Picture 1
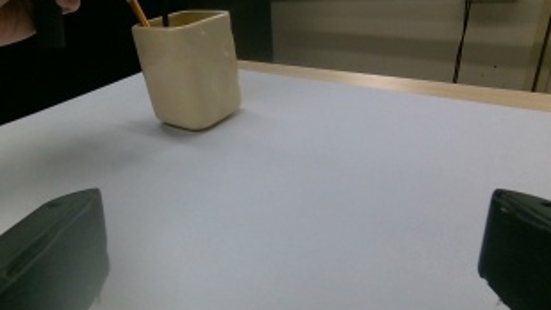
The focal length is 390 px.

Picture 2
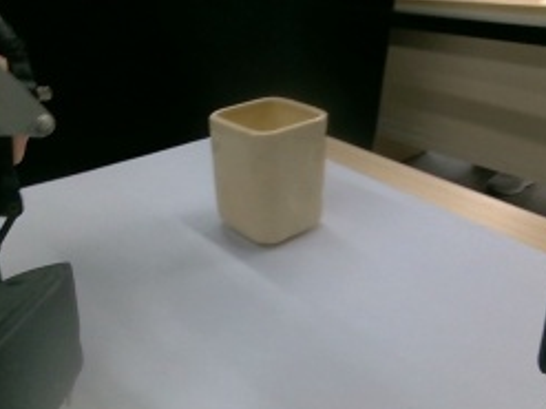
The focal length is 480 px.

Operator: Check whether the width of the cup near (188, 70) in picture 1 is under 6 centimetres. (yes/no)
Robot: No
